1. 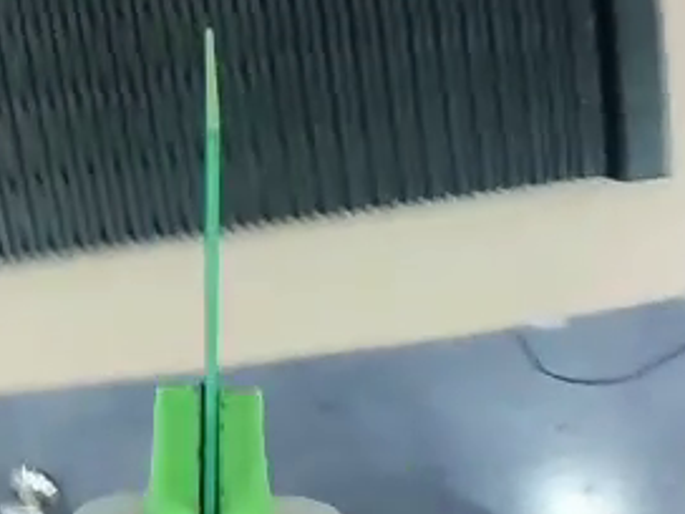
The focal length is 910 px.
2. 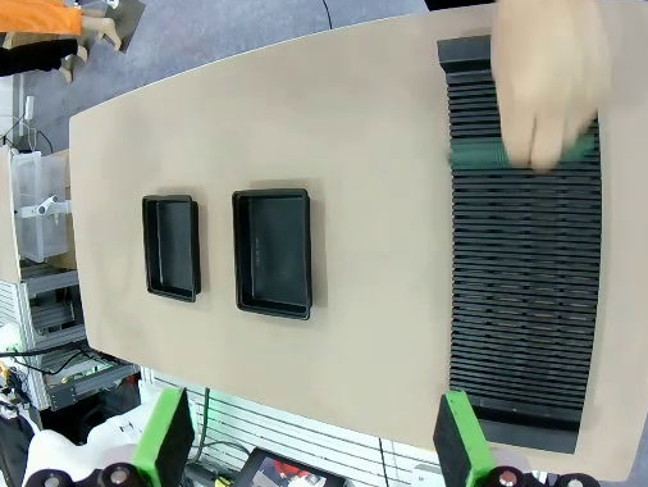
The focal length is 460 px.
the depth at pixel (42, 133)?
281.2 centimeters

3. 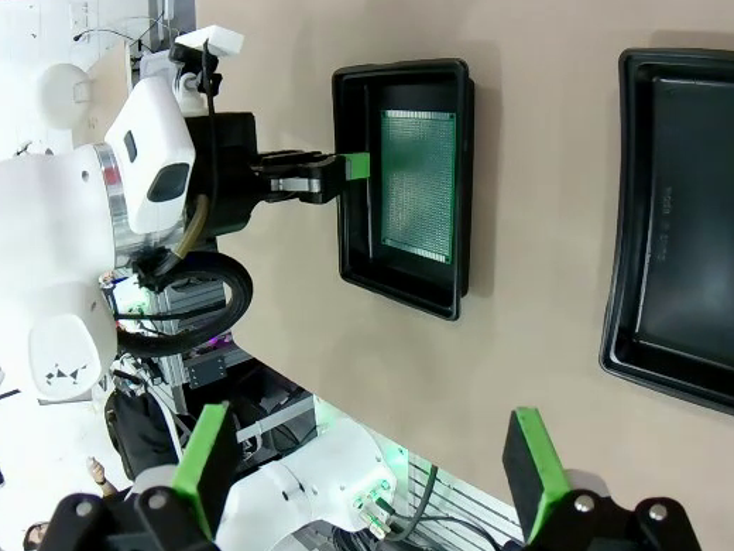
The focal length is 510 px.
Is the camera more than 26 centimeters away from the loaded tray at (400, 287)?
yes

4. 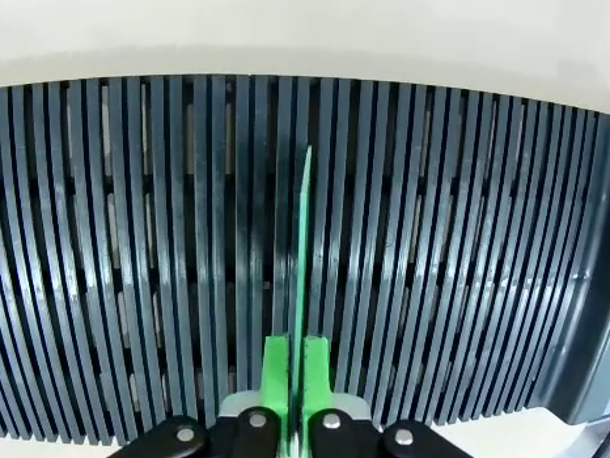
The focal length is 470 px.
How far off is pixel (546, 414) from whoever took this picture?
29.4 centimeters

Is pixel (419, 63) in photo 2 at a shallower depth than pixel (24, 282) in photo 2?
yes

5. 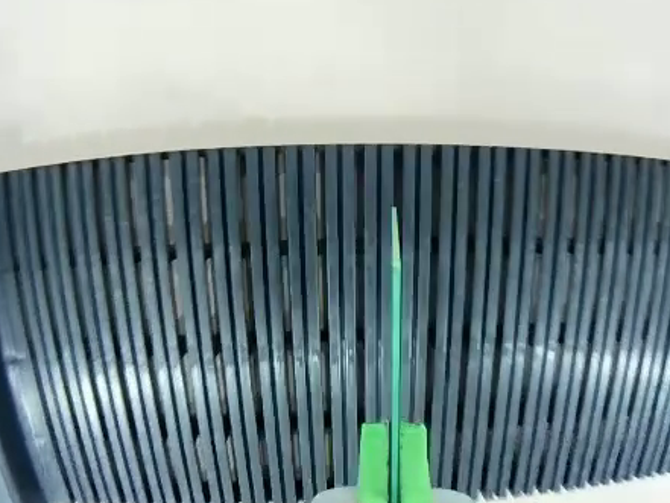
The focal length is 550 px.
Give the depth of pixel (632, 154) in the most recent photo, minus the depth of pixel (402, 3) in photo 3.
-12.6 centimeters

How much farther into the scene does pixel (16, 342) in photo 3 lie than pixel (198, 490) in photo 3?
15.4 centimeters

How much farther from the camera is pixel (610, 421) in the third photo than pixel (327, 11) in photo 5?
9.8 centimeters

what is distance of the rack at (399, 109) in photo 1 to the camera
50.9 centimeters

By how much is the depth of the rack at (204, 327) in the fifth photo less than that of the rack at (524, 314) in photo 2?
26.9 centimeters

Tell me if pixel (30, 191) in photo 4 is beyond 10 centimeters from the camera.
yes

